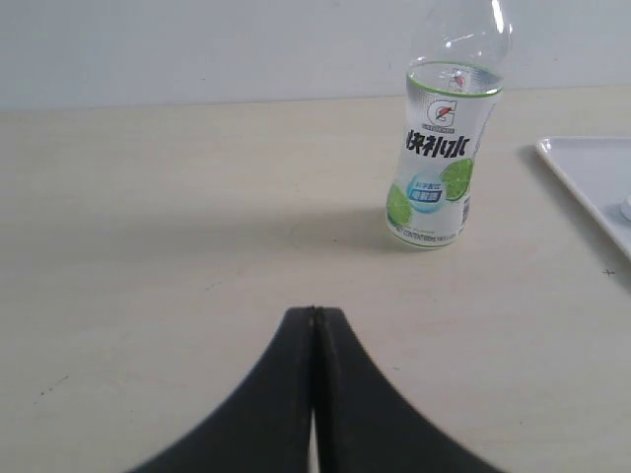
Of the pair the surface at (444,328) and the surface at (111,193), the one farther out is the surface at (111,193).
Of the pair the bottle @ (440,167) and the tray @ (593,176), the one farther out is the tray.
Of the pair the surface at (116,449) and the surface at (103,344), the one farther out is the surface at (103,344).
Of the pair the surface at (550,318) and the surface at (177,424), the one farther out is the surface at (550,318).
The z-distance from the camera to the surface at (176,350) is 321 millimeters.
